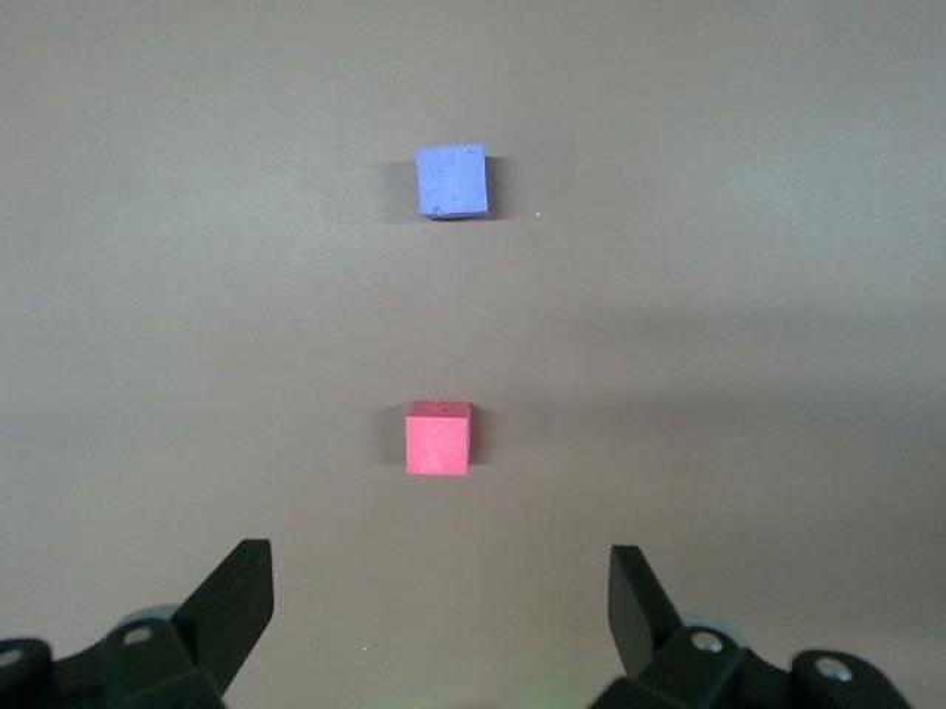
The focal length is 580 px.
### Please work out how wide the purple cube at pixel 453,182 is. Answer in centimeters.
6.4 cm.

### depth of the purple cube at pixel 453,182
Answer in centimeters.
51.4 cm.

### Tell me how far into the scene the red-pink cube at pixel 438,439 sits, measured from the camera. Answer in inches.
22.0 in.

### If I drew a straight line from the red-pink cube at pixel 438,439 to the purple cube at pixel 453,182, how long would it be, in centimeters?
24.2 cm.

